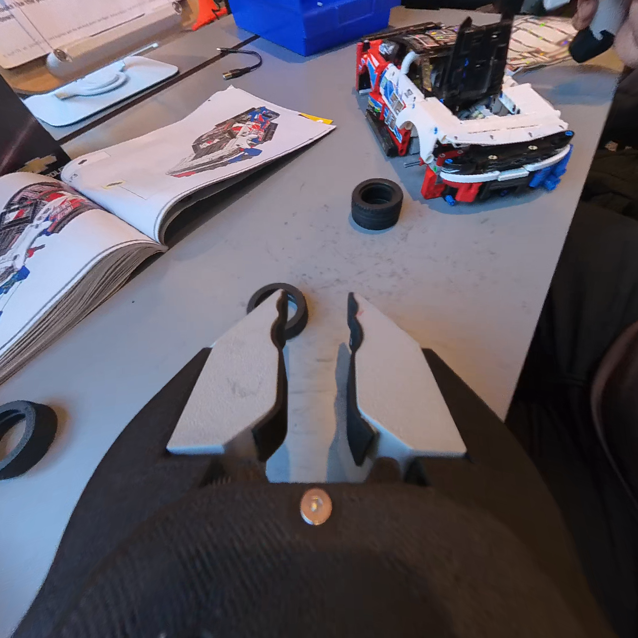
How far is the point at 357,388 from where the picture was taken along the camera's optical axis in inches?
3.08

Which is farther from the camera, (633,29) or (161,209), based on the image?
(633,29)

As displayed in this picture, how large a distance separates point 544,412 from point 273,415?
1.099 ft

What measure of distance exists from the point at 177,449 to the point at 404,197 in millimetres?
267

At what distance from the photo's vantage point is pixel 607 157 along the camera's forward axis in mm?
615

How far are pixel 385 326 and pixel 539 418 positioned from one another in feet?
0.94

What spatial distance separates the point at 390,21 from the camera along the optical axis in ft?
1.65

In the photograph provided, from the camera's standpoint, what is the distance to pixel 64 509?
5.81 inches

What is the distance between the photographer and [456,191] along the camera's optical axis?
0.24 meters

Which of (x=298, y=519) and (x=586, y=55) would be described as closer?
(x=298, y=519)

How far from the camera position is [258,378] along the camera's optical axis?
82mm

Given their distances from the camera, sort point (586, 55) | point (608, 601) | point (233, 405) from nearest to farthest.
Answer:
point (233, 405), point (608, 601), point (586, 55)

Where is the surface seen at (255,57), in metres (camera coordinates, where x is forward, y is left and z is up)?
(0.470, 0.112, 0.458)

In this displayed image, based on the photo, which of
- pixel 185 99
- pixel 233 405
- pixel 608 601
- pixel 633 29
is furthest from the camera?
pixel 185 99

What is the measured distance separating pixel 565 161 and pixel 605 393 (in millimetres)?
205

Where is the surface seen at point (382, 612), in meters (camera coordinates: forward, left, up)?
(0.039, -0.009, -0.042)

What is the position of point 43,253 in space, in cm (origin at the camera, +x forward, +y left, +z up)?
(21.5, 22.2, 5.2)

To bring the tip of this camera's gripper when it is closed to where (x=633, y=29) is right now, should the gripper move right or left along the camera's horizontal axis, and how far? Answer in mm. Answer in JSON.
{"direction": "right", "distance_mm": 321}

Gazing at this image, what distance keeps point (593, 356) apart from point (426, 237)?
0.22 meters

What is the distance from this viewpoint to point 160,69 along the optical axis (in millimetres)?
465

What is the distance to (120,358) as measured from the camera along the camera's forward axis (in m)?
0.19

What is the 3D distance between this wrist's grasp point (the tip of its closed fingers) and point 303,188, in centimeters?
17.2

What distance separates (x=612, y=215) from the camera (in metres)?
0.33

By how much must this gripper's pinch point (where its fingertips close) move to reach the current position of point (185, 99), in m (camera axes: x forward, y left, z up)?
(0.254, 0.203, 0.317)

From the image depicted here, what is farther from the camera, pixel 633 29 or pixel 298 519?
pixel 633 29

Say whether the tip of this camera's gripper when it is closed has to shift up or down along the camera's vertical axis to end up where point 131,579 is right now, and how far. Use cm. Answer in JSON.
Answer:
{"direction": "down", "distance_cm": 5.5}

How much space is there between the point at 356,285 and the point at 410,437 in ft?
0.51
